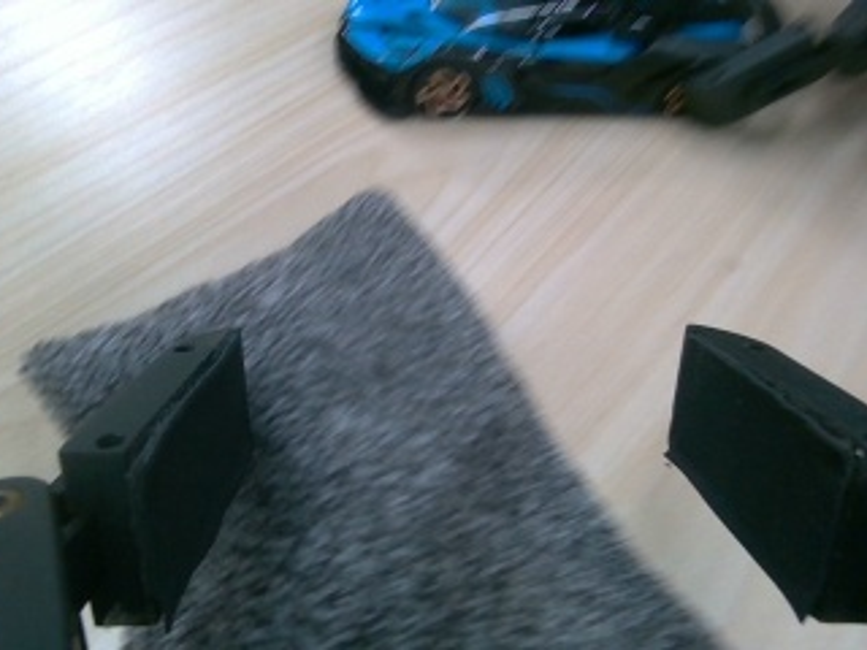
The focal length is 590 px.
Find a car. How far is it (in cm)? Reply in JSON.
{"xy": [440, 58], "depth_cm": 18.8}
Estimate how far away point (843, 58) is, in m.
0.19
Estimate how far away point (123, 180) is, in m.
0.17
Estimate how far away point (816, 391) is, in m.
0.07
